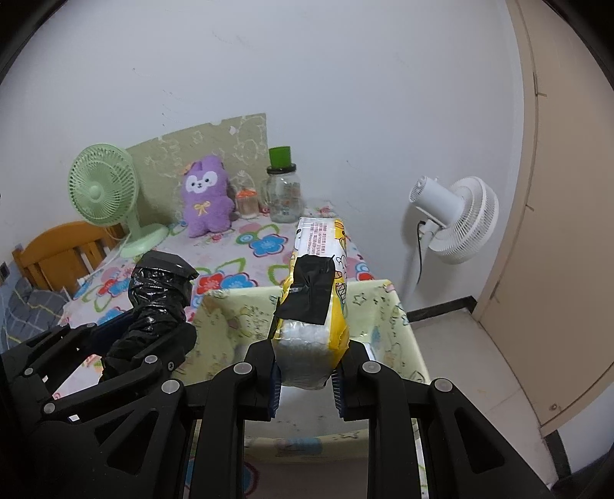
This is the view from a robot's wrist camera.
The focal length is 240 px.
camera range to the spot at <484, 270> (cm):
99.1
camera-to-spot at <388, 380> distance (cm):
6.9
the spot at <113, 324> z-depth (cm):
11.1
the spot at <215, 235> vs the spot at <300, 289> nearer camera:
spot at <300, 289>
